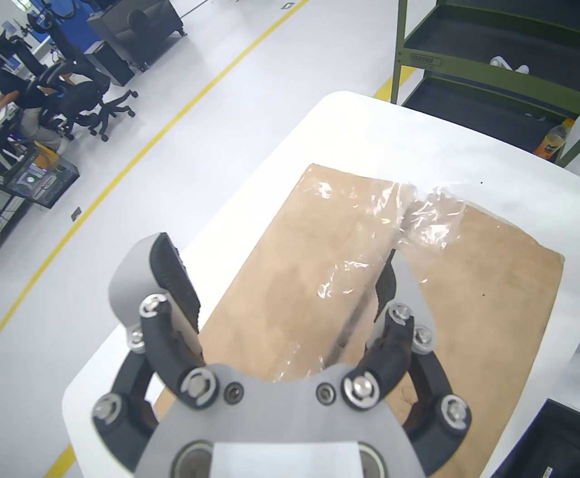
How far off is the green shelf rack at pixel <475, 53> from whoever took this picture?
About 647 mm.
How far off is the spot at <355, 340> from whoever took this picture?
About 173 mm.
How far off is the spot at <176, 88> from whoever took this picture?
About 2077 mm.
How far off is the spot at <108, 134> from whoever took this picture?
About 2183 mm.
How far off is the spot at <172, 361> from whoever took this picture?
About 63 mm.
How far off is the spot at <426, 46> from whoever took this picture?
About 715 mm.
